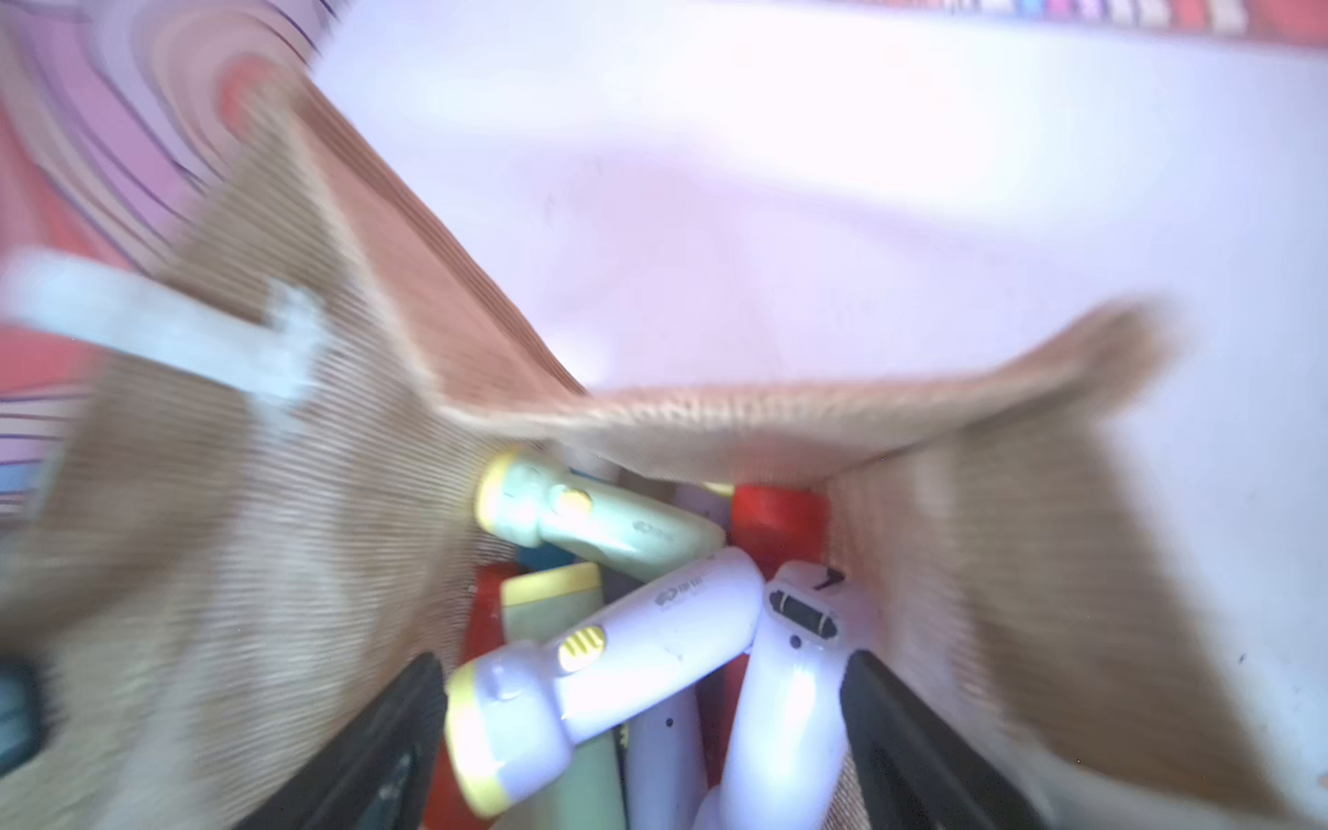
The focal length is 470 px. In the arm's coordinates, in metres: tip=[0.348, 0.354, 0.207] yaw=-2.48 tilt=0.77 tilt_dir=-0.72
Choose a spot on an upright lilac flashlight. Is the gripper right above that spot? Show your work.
Upright lilac flashlight: at (790, 690)
Where the gripper would land: (689, 626)
Error right in the picture: about 0.034 m
Error up in the picture: about -0.015 m
Picture right, in the arm's axes = (cos(yaw), sin(yaw)) = (cos(-2.48), sin(-2.48)) = (-0.789, -0.614)
Picture up, in the arm's axes = (-sin(yaw), cos(yaw)) = (0.614, -0.789)
Move = error right * picture right + error up * picture up = 0.034 * (-0.789, -0.614) + (-0.015) * (0.614, -0.789) = (-0.036, -0.009) m
Goal = tip + move = (0.348, 0.354) + (-0.036, -0.009) = (0.312, 0.345) m
Length of the move = sqrt((-0.036)^2 + (-0.009)^2) = 0.037 m
Lined up (within 0.02 m)? 0.037 >= 0.02, so no
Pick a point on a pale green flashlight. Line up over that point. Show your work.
Pale green flashlight: at (611, 524)
Where the gripper would land: (689, 626)
Error right in the picture: about -0.038 m
Error up in the picture: about 0.037 m
Picture right, in the arm's axes = (cos(yaw), sin(yaw)) = (cos(-2.48), sin(-2.48)) = (-0.789, -0.614)
Picture up, in the arm's axes = (-sin(yaw), cos(yaw)) = (0.614, -0.789)
Move = error right * picture right + error up * picture up = -0.038 * (-0.789, -0.614) + 0.037 * (0.614, -0.789) = (0.053, -0.006) m
Goal = tip + move = (0.348, 0.354) + (0.053, -0.006) = (0.401, 0.348) m
Length of the move = sqrt(0.053^2 + (-0.006)^2) = 0.053 m
Lined up already (within 0.02 m)? 0.053 >= 0.02, so no
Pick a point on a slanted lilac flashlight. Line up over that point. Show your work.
Slanted lilac flashlight: at (647, 647)
Where the gripper would land: (689, 626)
Error right in the picture: about -0.016 m
Error up in the picture: about -0.007 m
Picture right, in the arm's axes = (cos(yaw), sin(yaw)) = (cos(-2.48), sin(-2.48)) = (-0.789, -0.614)
Picture up, in the arm's axes = (-sin(yaw), cos(yaw)) = (0.614, -0.789)
Move = error right * picture right + error up * picture up = -0.016 * (-0.789, -0.614) + (-0.007) * (0.614, -0.789) = (0.008, 0.015) m
Goal = tip + move = (0.348, 0.354) + (0.008, 0.015) = (0.356, 0.369) m
Length of the move = sqrt(0.008^2 + 0.015^2) = 0.017 m
Lined up already (within 0.02 m)? 0.017 < 0.02, so yes
